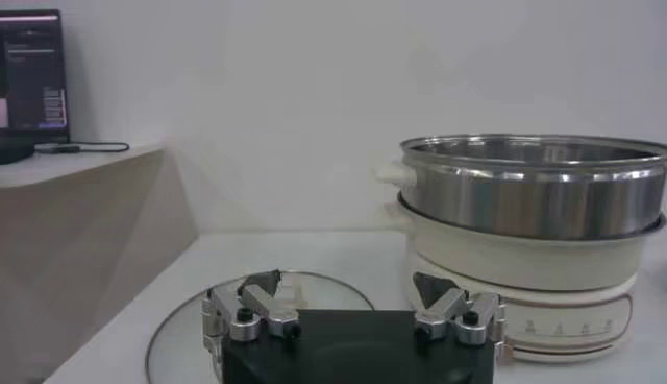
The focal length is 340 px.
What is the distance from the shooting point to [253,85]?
2.267 feet

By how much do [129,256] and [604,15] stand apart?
43.09 inches

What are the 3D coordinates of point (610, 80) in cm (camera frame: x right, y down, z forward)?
(53.1, -21.7, 65.5)

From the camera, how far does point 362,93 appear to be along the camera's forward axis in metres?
0.695

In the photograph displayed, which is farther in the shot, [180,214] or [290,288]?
[180,214]

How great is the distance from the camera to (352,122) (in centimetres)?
71.0

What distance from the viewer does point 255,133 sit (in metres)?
0.716

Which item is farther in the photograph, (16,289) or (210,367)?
(16,289)

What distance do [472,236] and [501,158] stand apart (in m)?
0.249

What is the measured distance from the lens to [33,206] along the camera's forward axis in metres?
0.757

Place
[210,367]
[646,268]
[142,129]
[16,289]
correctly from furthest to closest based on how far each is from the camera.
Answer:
[16,289] → [142,129] → [646,268] → [210,367]

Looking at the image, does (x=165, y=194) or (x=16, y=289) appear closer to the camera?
(x=165, y=194)

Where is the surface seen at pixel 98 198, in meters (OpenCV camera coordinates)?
(-0.525, 0.012, 0.753)

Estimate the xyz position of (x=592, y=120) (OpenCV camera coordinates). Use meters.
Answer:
(0.517, -0.146, 0.681)

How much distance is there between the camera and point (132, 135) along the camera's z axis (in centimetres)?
71.7

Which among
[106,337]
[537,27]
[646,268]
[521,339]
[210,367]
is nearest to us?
[521,339]

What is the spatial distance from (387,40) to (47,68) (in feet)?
2.146

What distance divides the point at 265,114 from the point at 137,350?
46.5 cm

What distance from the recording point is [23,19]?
63.4 cm

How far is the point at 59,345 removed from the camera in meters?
0.865

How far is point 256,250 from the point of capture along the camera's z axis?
0.680m

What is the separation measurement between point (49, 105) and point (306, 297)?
0.622m

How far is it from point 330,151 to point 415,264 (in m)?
0.352
